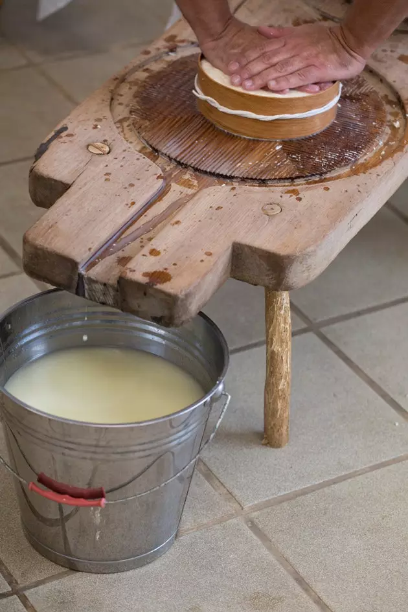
Can you tell if the red rubber grip on handle at column 67, row 498 is more than 0.73 m away from the camera?
Answer: Yes
Can you tell if the wooden table leg is more than 1 m away from the camera?
Answer: Yes
Can you tell if the round wooden cheese mold at column 261, row 107 is more than 1 m away from the camera?
Answer: Yes
Can you tell if the point at column 329, row 326 is more than 1 m away from the camera?
Answer: Yes
Can you tell if the point at column 183, row 146 is more than 1 m away from the camera?
Answer: Yes
